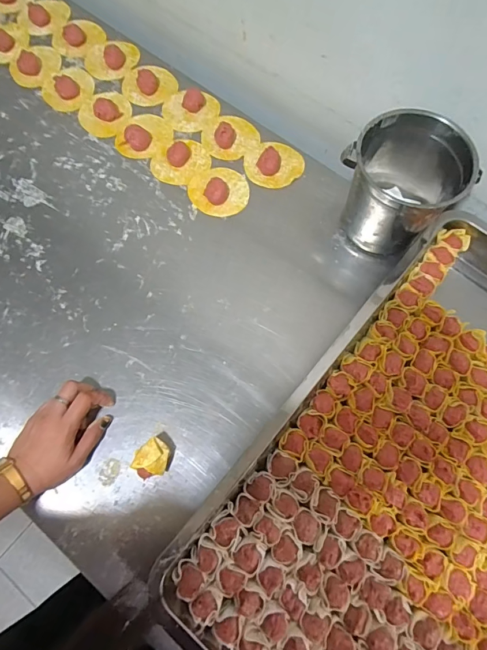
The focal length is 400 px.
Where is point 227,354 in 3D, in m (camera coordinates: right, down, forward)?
(-0.020, 0.038, 0.517)

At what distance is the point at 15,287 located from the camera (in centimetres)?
53.3

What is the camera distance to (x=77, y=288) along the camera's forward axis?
1.762 feet

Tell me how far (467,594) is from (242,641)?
22.8cm

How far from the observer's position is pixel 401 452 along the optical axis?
447mm

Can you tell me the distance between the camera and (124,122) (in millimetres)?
616

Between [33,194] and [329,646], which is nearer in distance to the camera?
[329,646]

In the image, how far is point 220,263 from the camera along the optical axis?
0.56 meters

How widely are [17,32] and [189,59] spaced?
29.2 cm

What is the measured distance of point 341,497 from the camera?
0.43 metres

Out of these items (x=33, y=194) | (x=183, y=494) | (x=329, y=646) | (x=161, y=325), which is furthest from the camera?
(x=33, y=194)

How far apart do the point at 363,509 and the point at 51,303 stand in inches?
17.77

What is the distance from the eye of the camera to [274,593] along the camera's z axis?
1.322 ft

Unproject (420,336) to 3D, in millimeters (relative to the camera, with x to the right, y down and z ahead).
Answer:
(215, 14, 488)

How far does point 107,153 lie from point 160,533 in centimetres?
52.8

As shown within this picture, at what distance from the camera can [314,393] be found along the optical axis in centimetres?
46.8

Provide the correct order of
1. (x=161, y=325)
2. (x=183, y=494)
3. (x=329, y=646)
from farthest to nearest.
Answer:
(x=161, y=325) → (x=183, y=494) → (x=329, y=646)

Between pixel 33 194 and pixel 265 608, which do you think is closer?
pixel 265 608

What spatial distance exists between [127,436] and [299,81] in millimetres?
543

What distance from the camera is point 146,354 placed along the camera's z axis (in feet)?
1.68

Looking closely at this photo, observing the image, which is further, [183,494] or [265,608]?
[183,494]

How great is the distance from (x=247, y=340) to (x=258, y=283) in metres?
0.08

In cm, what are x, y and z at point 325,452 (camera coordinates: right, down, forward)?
(9.1, 14.1, 44.5)
